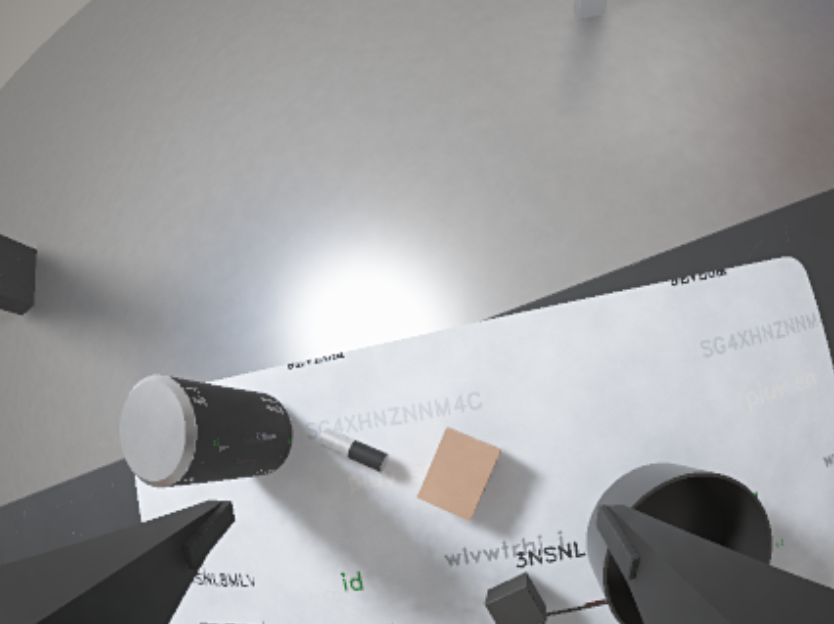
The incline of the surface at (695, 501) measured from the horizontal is 0 degrees.
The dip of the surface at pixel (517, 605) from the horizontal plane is 0 degrees.
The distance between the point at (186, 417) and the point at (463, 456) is 17.0 centimeters.
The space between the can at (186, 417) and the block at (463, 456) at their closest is 10.6 centimeters.
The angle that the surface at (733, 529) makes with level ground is 90 degrees.
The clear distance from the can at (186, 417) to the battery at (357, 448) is 2.5 centimeters.
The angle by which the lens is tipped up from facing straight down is 20 degrees.
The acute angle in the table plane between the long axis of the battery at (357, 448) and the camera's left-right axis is 21 degrees.
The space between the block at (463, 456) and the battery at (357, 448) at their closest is 3.2 centimeters.
